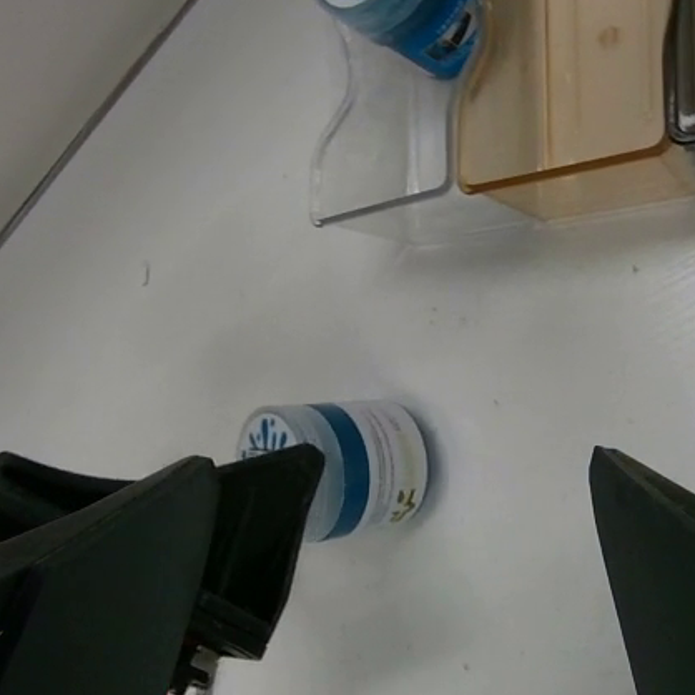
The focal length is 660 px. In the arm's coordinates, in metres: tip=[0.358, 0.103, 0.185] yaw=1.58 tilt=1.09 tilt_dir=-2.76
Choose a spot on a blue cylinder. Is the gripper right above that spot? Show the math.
Blue cylinder: at (424, 19)
Spot straight below the gripper: (632, 454)
Gap right in the picture ~ -0.058 m
Gap up in the picture ~ 0.185 m
Picture right, in the arm's axes = (cos(yaw), sin(yaw)) = (cos(1.58), sin(1.58)) = (-0.009, 1.000)
Picture up, in the arm's axes = (-sin(yaw), cos(yaw)) = (-1.000, -0.009)
Move = gap right * picture right + gap up * picture up = -0.058 * (-0.009, 1.000) + 0.185 * (-1.000, -0.009) = (-0.184, -0.060) m
Goal = tip + move = (0.358, 0.103) + (-0.184, -0.060) = (0.174, 0.043) m
Distance to move = sqrt((-0.184)**2 + (-0.060)**2) = 0.194 m
Lined up (within 0.02 m)? 0.194 >= 0.02, so no
